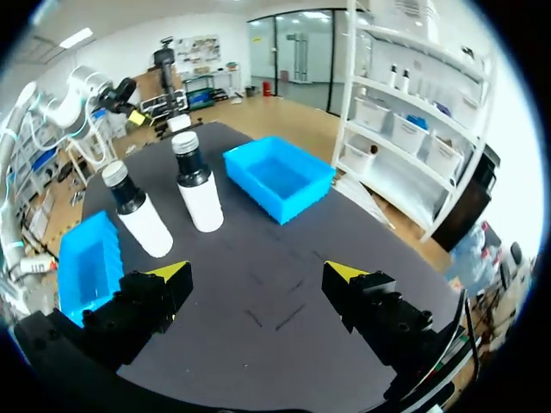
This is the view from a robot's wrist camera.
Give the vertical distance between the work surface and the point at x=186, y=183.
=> 12.8 cm.
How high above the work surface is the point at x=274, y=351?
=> 0.0 cm.
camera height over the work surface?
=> 30.2 cm.
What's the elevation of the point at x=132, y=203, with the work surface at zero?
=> 14.4 cm.
